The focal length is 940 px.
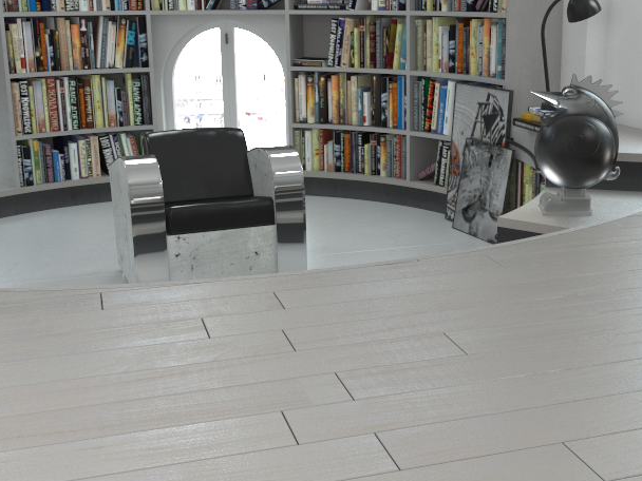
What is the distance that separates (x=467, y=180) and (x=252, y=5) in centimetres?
202

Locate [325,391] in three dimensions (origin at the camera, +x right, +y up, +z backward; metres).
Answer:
(0.01, -0.27, -1.70)

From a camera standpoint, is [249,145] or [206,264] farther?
[249,145]

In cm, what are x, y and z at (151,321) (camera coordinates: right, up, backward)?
(-37, -18, -210)

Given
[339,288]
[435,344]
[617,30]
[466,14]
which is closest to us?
[435,344]

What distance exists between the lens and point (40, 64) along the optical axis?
20.2 feet

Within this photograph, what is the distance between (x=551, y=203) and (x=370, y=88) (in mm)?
2915

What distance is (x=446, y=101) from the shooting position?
19.2 ft

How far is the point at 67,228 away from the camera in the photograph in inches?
231

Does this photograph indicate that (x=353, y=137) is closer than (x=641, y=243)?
No

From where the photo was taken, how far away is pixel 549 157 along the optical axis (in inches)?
142

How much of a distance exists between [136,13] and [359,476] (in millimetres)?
5430

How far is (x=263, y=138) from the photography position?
31.9 meters

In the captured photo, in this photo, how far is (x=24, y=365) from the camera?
73.6 inches

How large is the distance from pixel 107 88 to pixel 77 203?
0.80m

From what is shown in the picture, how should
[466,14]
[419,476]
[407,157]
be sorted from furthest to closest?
[407,157] > [466,14] > [419,476]

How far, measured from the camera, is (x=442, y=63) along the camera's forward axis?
586 cm

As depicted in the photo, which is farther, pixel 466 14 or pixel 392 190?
pixel 392 190

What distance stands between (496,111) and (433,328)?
3.51 meters

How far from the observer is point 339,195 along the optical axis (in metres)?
6.54

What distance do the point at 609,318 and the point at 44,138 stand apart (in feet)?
17.3

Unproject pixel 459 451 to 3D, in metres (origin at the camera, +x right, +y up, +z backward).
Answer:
(0.22, -0.33, -1.46)

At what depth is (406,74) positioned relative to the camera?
19.8ft
